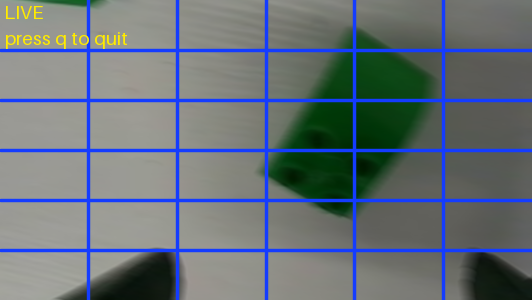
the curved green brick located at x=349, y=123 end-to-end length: 2.1 inches
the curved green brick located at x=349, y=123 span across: 1.2 inches
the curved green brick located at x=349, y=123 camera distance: 6.9 inches
